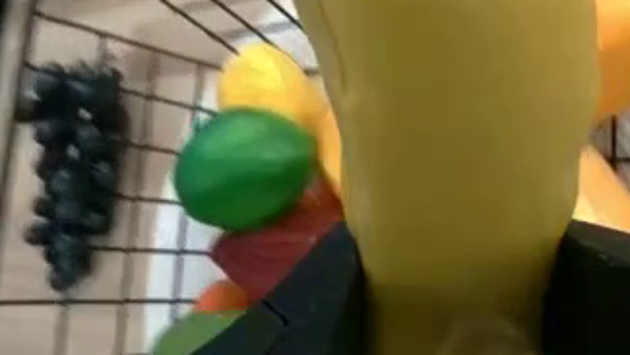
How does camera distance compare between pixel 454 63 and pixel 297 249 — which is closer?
pixel 454 63

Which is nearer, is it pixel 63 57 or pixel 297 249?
pixel 297 249

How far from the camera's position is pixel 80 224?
1.432ft

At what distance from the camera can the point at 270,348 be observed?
0.209ft

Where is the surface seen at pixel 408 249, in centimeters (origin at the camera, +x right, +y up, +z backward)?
(1.3, -1.0, -8.7)

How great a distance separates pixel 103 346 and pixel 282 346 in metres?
0.42

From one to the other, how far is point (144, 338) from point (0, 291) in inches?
7.45

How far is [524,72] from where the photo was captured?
0.246ft

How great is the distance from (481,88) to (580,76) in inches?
0.58

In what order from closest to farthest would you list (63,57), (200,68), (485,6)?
(485,6) < (200,68) < (63,57)

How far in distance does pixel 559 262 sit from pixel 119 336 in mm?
401

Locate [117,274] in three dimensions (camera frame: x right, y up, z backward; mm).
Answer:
(-135, -66, -454)

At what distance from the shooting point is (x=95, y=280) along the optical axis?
18.43 inches

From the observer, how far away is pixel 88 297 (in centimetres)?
47.0

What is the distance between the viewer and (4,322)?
531 millimetres

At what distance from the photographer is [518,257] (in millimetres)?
86

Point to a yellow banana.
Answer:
(427, 39)

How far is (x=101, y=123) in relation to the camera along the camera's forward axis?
434mm
